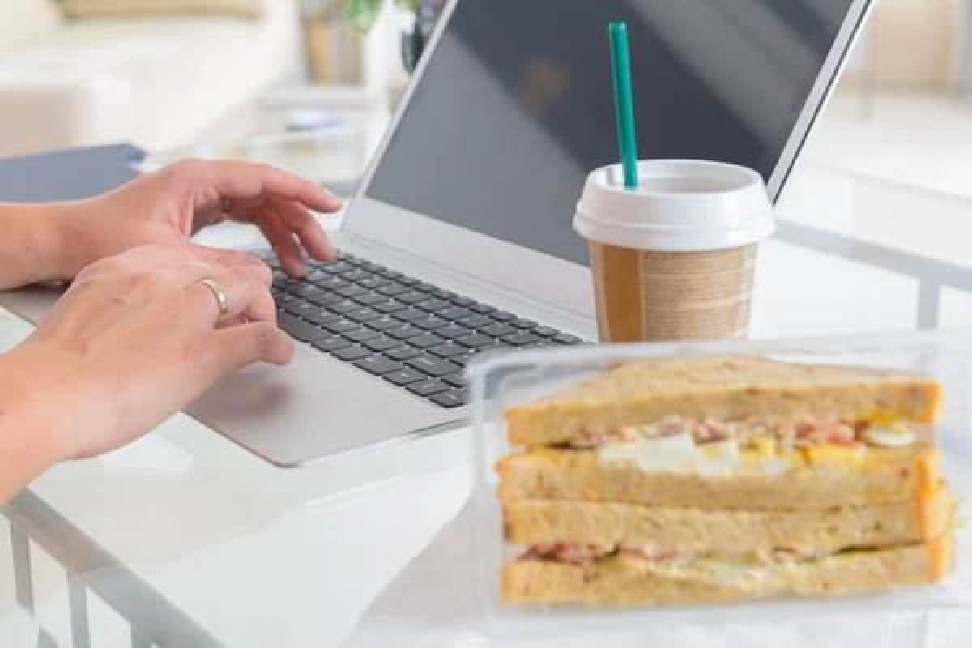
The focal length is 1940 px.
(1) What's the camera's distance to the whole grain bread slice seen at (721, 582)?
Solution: I'd estimate 69.3 centimetres.
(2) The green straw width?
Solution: roughly 0.8 centimetres
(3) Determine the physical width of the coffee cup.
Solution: About 8.9 centimetres, judging by the image.
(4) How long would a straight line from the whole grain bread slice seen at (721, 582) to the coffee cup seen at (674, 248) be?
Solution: Around 16.6 centimetres, point to point.
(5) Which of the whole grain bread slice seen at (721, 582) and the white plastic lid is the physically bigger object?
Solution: It's the whole grain bread slice.
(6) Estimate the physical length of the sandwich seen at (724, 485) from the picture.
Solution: 15.7 centimetres end to end.
